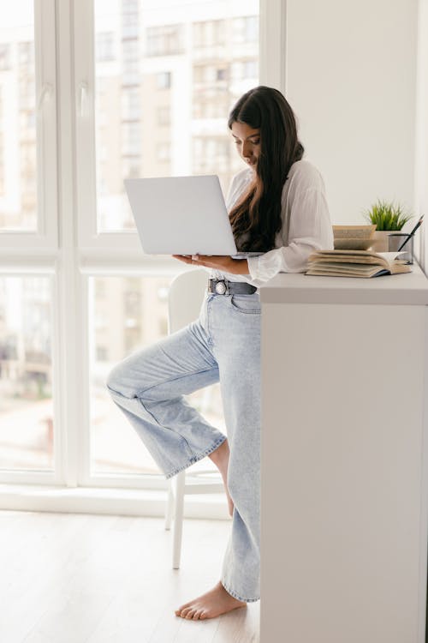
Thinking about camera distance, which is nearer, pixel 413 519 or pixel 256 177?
pixel 413 519

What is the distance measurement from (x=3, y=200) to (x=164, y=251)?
1.29m

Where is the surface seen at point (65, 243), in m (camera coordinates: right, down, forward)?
(-0.55, -0.29, 2.90)

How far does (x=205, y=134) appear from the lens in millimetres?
2836

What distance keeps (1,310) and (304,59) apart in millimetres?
1467

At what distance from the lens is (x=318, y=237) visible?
1.87 meters

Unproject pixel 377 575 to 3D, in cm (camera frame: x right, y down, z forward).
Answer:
(30, 46, 144)

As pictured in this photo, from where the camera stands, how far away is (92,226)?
9.42ft

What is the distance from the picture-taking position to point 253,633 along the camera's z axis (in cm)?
204

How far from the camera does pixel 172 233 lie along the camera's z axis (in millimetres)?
1861

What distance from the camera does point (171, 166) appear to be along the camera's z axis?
286cm

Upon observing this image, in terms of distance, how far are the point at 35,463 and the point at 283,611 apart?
179 centimetres

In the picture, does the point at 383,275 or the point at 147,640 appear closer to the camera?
the point at 383,275

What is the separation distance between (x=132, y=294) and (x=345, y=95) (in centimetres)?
104

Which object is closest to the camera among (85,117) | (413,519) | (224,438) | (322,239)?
(413,519)

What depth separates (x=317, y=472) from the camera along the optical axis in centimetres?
144

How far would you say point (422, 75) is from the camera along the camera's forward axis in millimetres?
2260

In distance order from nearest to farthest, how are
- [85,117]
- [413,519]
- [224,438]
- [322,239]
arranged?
[413,519] < [322,239] < [224,438] < [85,117]

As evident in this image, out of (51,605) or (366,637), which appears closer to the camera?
(366,637)

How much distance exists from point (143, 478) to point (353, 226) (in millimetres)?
1404

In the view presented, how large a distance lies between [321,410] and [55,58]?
6.37 ft

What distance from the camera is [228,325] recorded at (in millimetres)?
1980

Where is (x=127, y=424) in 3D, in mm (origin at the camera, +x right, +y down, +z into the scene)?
(-329, 395, 3006)
